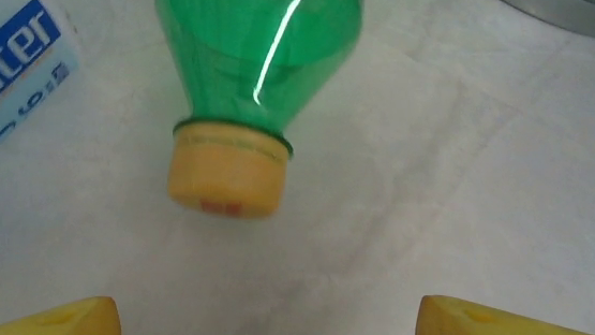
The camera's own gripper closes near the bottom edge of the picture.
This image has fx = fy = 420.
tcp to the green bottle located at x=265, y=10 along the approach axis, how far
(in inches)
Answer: 1.5 inches
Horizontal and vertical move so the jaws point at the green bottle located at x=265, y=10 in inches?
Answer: Left: 0.0 inches, then up: 2.4 inches
